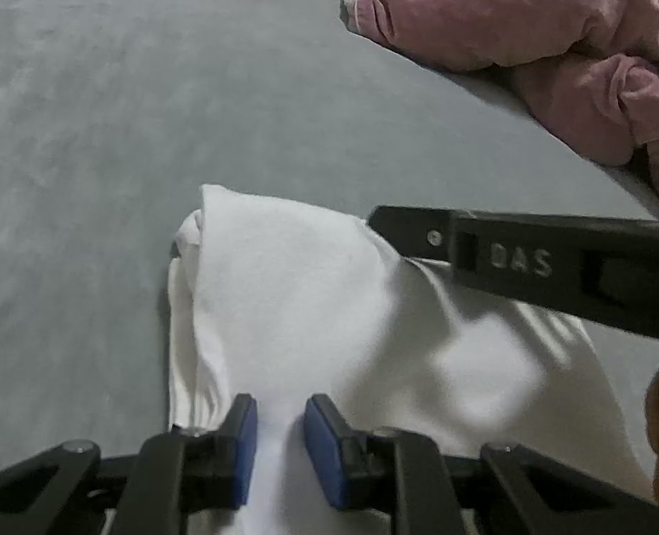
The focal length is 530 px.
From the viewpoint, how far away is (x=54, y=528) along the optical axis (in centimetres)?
6.1

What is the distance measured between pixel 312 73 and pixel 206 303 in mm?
260

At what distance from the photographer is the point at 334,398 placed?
155 millimetres

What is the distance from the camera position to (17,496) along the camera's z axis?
69 mm

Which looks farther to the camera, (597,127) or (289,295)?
(597,127)

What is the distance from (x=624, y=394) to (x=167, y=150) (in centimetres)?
27.0

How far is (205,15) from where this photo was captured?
393mm

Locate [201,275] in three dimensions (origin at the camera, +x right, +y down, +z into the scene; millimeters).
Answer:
(-41, 3, 166)

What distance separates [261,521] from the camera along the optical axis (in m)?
0.127

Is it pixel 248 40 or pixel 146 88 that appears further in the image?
pixel 248 40

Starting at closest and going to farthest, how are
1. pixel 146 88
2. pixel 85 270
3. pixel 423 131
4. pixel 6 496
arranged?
pixel 6 496
pixel 85 270
pixel 146 88
pixel 423 131

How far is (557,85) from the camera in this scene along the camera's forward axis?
17.81 inches

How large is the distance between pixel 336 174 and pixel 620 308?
8.31 inches

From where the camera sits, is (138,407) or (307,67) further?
(307,67)

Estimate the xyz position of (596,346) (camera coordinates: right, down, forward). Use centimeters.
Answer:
(14.8, 4.2, 26.3)

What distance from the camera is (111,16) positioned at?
13.55 inches

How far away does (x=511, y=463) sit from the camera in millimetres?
87

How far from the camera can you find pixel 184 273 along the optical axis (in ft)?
0.607

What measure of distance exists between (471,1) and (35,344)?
17.55 inches

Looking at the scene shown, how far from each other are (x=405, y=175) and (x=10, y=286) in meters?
0.226

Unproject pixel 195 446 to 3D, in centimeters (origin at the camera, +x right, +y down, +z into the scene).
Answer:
(-2.6, 3.5, 9.7)

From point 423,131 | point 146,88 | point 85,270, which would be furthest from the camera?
point 423,131

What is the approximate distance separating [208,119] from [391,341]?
18.3 cm
